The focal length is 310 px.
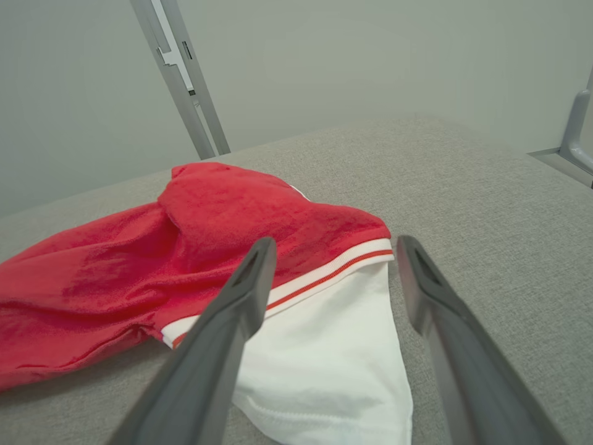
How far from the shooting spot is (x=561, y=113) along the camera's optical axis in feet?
2.501

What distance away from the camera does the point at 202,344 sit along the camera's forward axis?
0.071m

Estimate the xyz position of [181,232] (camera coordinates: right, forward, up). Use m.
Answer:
(-0.078, 0.219, -0.007)

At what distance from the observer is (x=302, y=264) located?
0.701 feet

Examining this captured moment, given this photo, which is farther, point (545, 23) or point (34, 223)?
point (545, 23)

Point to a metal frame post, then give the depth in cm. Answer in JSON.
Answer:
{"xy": [178, 83], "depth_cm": 69.9}

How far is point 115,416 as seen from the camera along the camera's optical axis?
0.615 feet

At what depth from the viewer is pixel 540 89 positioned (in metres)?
0.724

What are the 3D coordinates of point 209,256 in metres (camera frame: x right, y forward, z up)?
(-0.059, 0.215, -0.024)

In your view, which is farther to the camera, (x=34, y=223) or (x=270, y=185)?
(x=34, y=223)

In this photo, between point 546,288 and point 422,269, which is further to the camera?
point 546,288

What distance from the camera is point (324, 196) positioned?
31.2 centimetres

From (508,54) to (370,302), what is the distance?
0.808 meters

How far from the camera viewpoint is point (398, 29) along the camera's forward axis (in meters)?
0.657

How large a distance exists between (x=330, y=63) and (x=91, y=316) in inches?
26.93

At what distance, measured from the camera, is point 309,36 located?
66.6 centimetres

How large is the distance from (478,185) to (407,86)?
0.546 m

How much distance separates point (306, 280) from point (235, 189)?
0.085m
